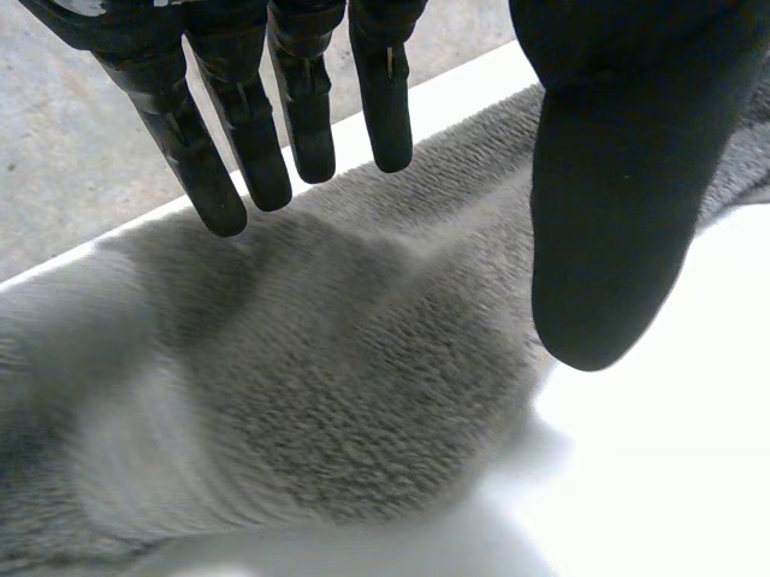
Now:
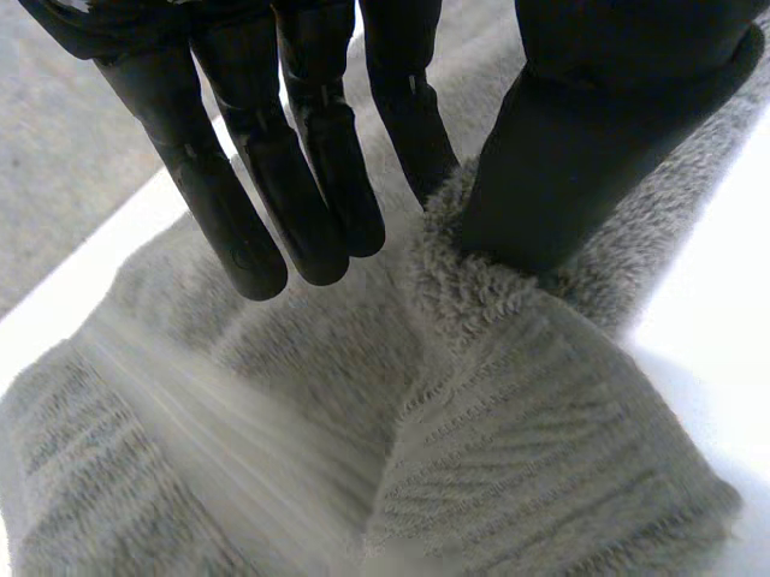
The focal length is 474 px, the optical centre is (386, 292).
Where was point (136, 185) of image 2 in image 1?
[128, 217]
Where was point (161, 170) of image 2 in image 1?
[159, 209]
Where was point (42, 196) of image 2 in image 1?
[27, 205]
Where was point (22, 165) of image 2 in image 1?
[17, 171]
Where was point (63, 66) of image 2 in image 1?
[92, 90]
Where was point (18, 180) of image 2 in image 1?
[8, 184]
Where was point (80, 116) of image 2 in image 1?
[93, 139]
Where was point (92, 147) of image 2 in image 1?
[95, 170]
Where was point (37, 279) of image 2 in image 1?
out of view
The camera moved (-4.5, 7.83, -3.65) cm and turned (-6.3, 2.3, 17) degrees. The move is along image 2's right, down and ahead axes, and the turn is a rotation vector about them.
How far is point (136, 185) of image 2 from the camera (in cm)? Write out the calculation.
In image 1: (128, 217)
Lens distortion: small
Corrected for the turn = (128, 217) rotated by (6.3, -2.3, -17) degrees = (80, 246)
Shift in y = 246 - 185 = 61 px
Pixels from centre = 246 - 292 = -46 px
Depth = (focal length · move down - pixels from centre · move ahead) / shift = (474 · 7.83 - (-46) · (-3.65)) / 61 = (3711.42 - 167.9) / 61 = 3543.52 / 61 = 58.1 cm
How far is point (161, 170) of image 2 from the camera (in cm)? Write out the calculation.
In image 1: (159, 209)
Lens distortion: small
Corrected for the turn = (159, 209) rotated by (6.3, -2.3, -17) degrees = (108, 229)
Shift in y = 229 - 170 = 59 px
Pixels from centre = 229 - 292 = -63 px
Depth = (focal length · move down - pixels from centre · move ahead) / shift = (474 · 7.83 - (-63) · (-3.65)) / 59 = (3711.42 - 229.95) / 59 = 3481.47 / 59 = 59.0 cm
